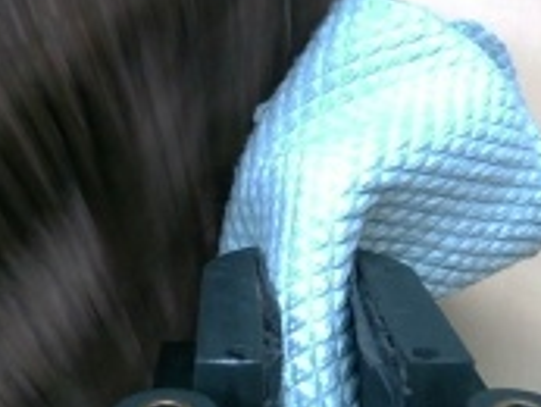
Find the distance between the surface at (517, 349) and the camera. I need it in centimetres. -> From the lens, the surface at (517, 349) is about 17.8 cm away.
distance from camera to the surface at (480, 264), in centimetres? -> Seen from the camera, the surface at (480, 264) lies at a depth of 12.8 cm.
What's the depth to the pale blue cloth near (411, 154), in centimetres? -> The estimated depth of the pale blue cloth near (411, 154) from the camera is 9.7 cm.
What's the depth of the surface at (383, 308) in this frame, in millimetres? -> The distance from the camera to the surface at (383, 308) is 84 mm.
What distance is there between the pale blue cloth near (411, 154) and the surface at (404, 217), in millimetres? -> Measured in 3D, the distance from the pale blue cloth near (411, 154) to the surface at (404, 217) is 12 mm.
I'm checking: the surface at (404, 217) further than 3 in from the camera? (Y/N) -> Y
